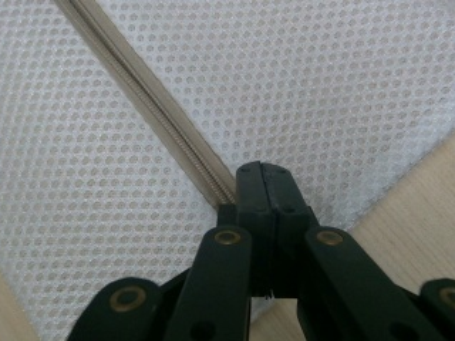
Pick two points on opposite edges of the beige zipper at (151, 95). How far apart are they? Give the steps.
Real size ≈ 1.4 cm
Edges: (137, 107), (164, 86)
Apparent size = sqrt((164 - 137)^2 + (107 - 86)^2) = 34 px
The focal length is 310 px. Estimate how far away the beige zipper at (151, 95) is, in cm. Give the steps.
Distance = focal length * real size / apparent size = 310 * 1.4 / 34 = 12.8 cm
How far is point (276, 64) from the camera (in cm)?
12.4
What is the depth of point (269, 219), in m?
0.072
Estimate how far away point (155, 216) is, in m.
0.099
